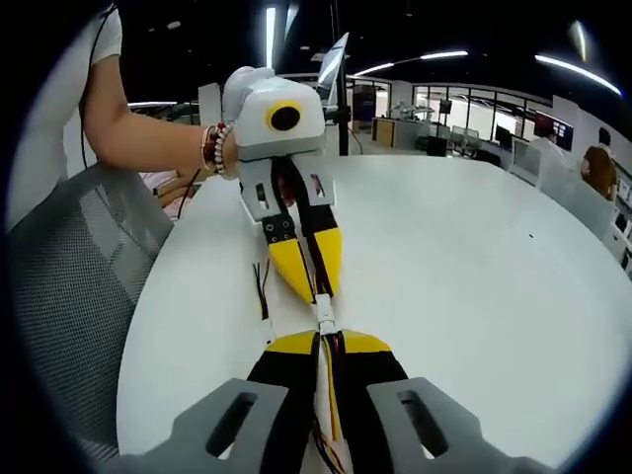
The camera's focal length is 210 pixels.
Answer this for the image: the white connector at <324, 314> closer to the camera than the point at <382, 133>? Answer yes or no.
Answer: yes
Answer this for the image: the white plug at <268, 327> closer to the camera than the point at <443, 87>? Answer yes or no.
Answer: yes
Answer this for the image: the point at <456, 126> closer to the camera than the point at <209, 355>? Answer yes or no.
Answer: no
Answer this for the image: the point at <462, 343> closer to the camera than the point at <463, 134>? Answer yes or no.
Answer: yes
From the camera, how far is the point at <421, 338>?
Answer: 13.6 centimetres
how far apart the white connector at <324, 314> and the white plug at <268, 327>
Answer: 4.8 centimetres
